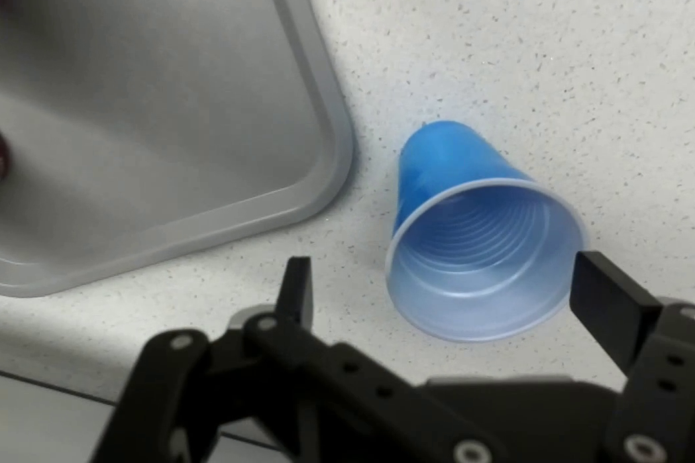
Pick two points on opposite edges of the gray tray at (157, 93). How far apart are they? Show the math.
Real size ≈ 21.8 cm
Edges: (8, 141), (353, 141)
Apparent size = 353 − 8 = 345 px
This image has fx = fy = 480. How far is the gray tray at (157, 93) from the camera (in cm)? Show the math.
Depth = focal length × real size / apparent size = 480 × 21.8 / 345 = 30.3 cm
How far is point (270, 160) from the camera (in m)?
0.315
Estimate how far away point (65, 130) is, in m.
0.303
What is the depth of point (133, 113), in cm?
29.8
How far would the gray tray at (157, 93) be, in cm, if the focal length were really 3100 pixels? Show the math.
Depth = focal length × real size / apparent size = 3100 × 21.8 / 345 = 195.9 cm
